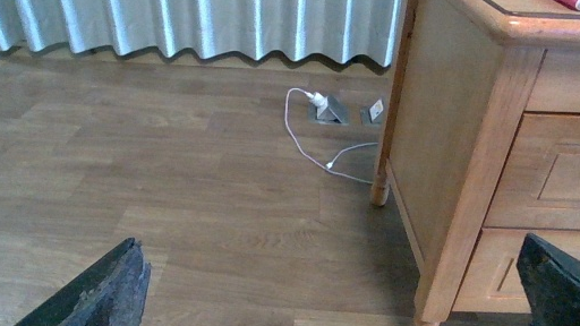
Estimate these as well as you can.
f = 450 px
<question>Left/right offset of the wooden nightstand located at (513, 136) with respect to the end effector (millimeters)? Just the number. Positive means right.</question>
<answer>225</answer>
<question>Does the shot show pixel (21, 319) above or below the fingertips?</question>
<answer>below</answer>
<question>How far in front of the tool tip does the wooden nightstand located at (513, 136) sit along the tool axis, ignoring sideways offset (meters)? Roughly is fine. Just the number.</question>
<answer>0.33</answer>
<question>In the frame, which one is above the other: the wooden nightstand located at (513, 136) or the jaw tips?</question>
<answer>the wooden nightstand located at (513, 136)</answer>
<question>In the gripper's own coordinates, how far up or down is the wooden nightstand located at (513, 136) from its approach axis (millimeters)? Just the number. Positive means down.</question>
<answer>135</answer>
